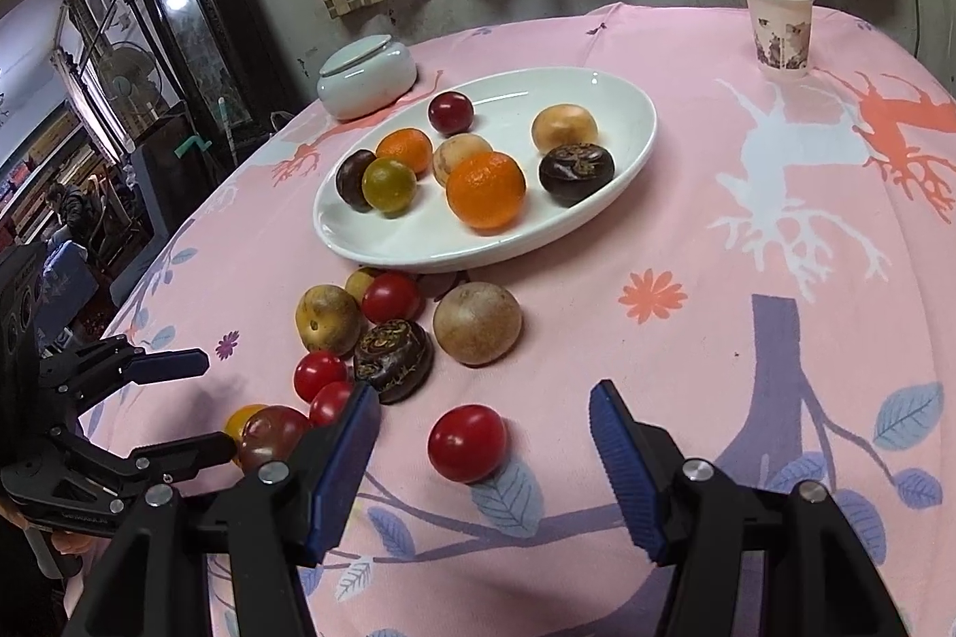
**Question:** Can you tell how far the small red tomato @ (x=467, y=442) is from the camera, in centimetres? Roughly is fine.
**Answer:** 15 cm

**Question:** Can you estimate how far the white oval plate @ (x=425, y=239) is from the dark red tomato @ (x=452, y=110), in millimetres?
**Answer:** 142 mm

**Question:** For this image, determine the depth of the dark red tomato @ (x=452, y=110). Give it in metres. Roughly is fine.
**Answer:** 0.34 m

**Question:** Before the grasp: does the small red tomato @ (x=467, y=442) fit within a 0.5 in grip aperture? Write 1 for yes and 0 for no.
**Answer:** 0

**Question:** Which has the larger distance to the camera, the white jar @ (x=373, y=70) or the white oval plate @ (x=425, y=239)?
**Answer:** the white jar

